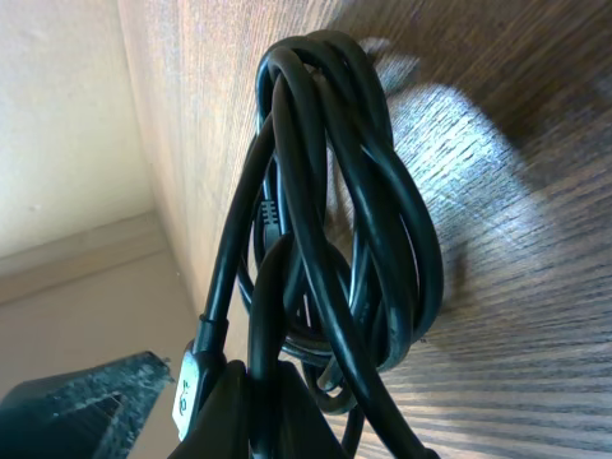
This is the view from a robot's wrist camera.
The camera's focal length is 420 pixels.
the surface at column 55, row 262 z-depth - 935 millimetres.
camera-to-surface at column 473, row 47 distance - 98 millimetres.
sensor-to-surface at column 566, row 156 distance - 89 millimetres.
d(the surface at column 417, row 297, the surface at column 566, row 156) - 41 millimetres.
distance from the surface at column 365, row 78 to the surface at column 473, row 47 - 25 millimetres.
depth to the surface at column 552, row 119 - 89 millimetres.
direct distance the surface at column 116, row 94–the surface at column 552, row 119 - 685 millimetres.
